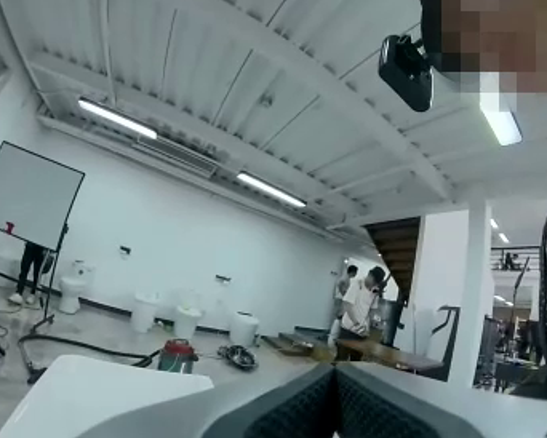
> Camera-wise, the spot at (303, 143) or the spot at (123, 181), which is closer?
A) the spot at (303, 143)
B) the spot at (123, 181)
A)
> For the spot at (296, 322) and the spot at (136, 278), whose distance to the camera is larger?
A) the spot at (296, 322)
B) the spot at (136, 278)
A)
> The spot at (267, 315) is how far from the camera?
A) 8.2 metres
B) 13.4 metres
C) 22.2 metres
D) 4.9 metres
D)
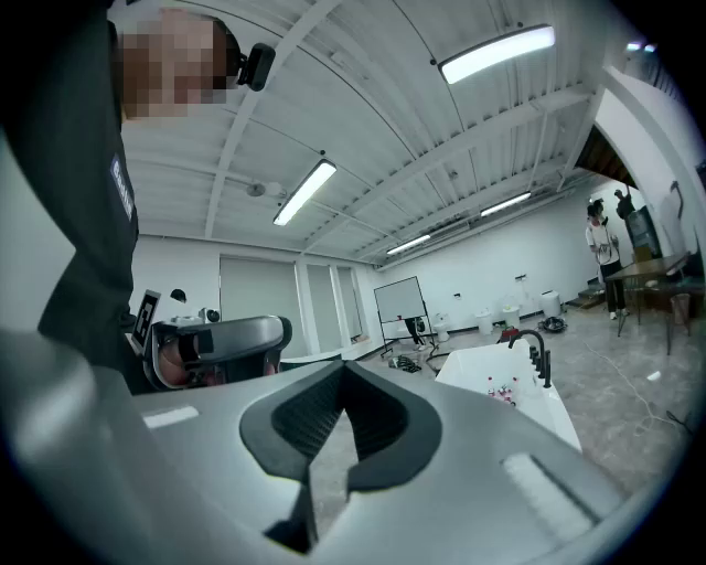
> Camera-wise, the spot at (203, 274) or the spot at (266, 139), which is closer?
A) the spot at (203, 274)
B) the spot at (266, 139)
B)
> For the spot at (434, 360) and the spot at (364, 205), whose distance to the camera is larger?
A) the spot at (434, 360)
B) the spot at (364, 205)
A)
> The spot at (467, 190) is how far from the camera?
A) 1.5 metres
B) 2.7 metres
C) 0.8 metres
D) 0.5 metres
B)
